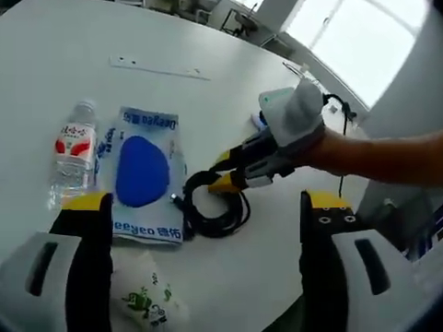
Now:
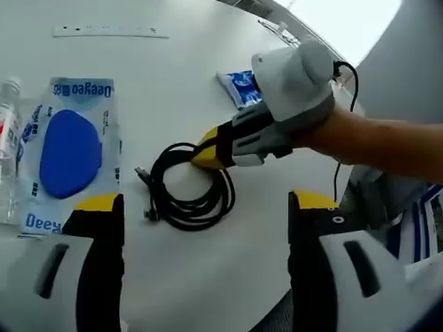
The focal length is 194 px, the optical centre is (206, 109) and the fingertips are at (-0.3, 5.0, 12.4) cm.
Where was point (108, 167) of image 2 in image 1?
[175, 185]
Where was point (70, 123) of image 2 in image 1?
[141, 147]
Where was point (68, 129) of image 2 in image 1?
[139, 152]
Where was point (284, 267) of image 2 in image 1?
[294, 269]
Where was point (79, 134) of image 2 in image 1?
[149, 156]
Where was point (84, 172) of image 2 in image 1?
[154, 188]
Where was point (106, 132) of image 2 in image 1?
[172, 157]
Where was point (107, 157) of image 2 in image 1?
[174, 177]
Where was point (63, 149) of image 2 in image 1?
[137, 168]
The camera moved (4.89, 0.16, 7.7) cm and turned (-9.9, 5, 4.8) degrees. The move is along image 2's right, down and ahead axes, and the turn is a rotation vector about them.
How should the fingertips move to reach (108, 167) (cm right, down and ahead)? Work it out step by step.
In image 1: (175, 185)
Lens distortion: too large to triangulate
Depth by eye ~ 18.9 cm
Right of the camera ~ -10.9 cm
Down from the camera ~ 6.4 cm
Offset = (right, down, depth) - fingertips = (-10.9, 6.4, 18.9) - (-0.3, 5.0, 12.4) = (-10.6, 1.4, 6.5) cm
Between the fingers? no
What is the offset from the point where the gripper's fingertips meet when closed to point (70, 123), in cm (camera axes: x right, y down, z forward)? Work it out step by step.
In image 1: (141, 147)
Lens distortion: too large to triangulate
Depth by eye ~ 19.6 cm
Right of the camera ~ -16.7 cm
Down from the camera ~ 1.6 cm
Offset = (right, down, depth) - fingertips = (-16.7, 1.6, 19.6) - (-0.3, 5.0, 12.4) = (-16.4, -3.4, 7.2) cm
Between the fingers? no
